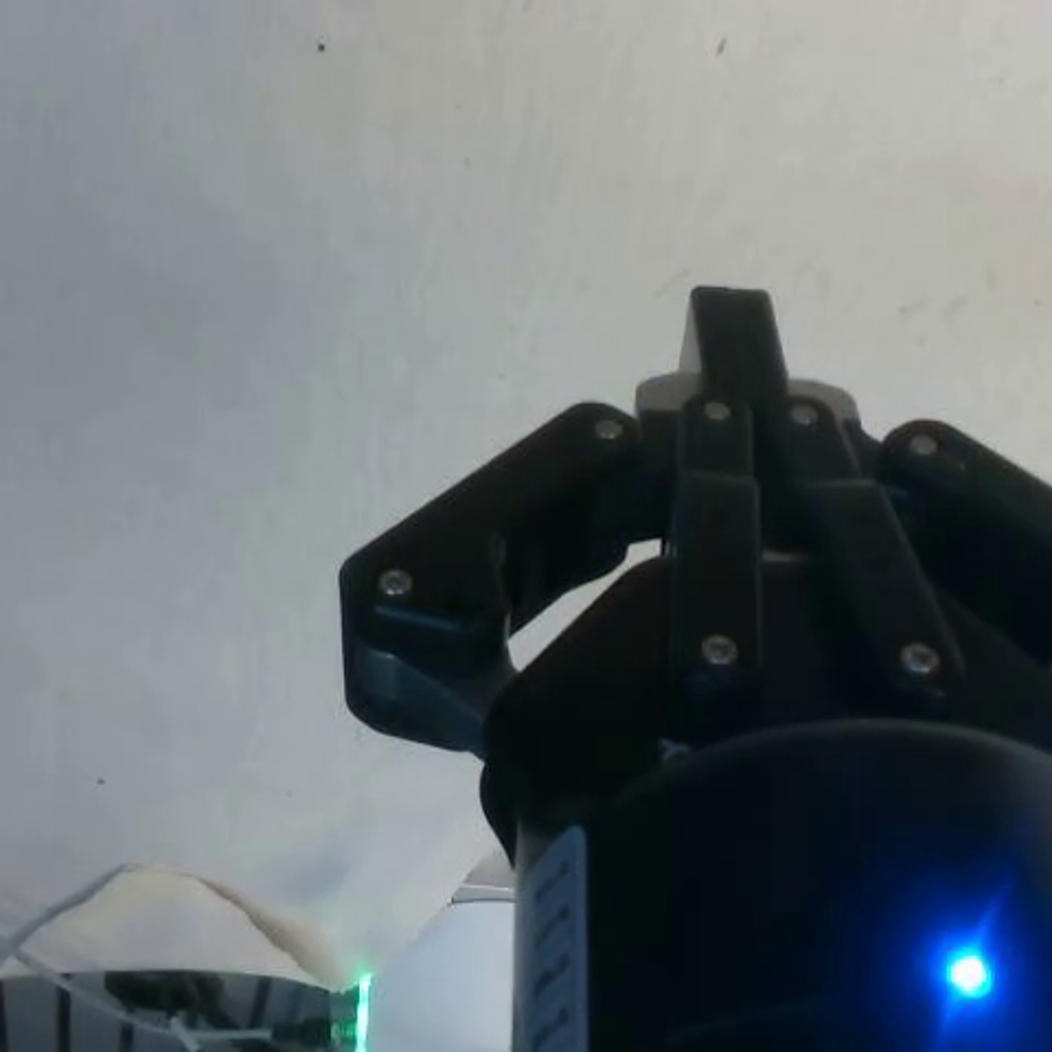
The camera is 37.6 centimetres above the work surface.
